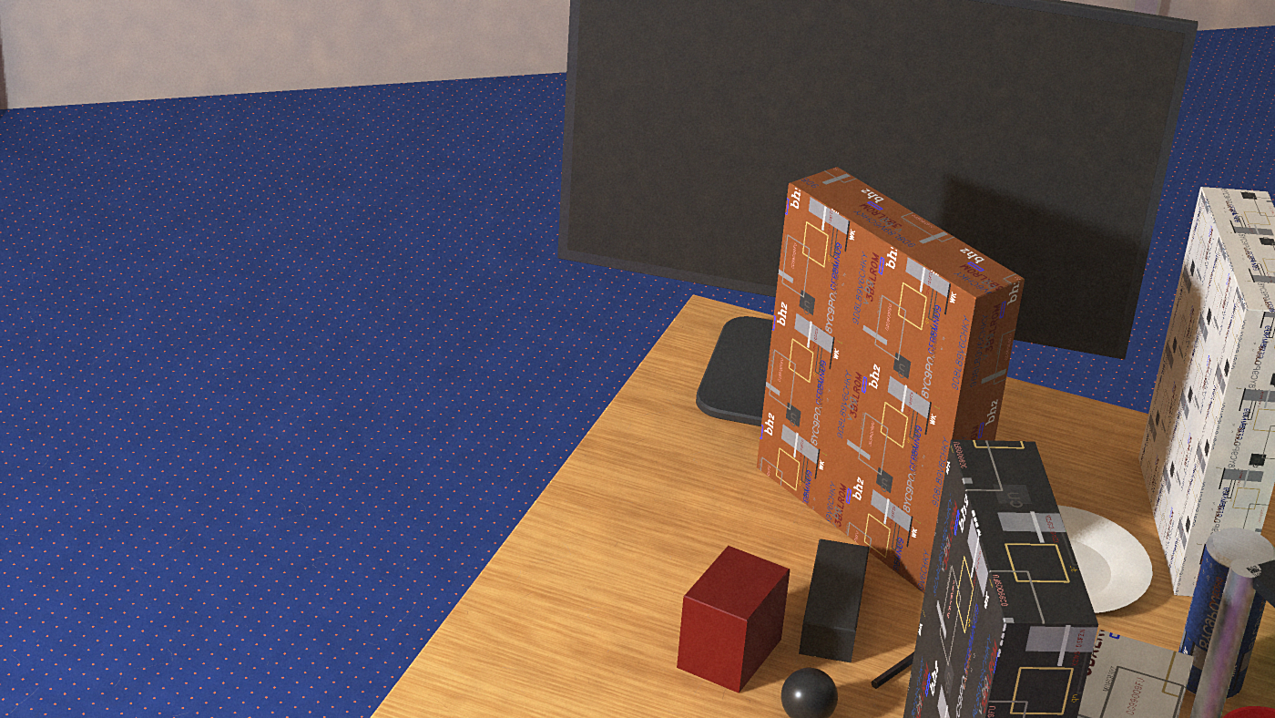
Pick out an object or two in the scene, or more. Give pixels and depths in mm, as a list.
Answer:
- monitor [886,106]: 1874 mm
- box [880,363]: 1749 mm

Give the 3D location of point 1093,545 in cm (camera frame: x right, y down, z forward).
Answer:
(38.4, 15.7, 185.5)

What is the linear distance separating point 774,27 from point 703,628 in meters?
0.53

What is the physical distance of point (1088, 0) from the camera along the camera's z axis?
4.23 metres

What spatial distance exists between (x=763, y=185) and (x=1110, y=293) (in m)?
0.32

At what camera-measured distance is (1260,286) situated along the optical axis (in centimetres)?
169.1

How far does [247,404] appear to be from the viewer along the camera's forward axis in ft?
10.04

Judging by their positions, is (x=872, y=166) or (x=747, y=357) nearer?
(x=872, y=166)

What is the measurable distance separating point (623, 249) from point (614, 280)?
139.1 cm

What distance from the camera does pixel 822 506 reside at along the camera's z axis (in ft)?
6.12

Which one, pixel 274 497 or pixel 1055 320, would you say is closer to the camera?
pixel 1055 320

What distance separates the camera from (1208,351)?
1.76 metres

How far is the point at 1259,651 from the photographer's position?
1.76m

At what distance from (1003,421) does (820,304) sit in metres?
0.31

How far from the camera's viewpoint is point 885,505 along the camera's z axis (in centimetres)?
179.9

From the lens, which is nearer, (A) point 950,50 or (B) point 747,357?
(A) point 950,50

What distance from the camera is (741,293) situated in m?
3.39

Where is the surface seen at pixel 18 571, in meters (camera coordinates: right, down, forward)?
(-0.767, 0.264, 2.726)
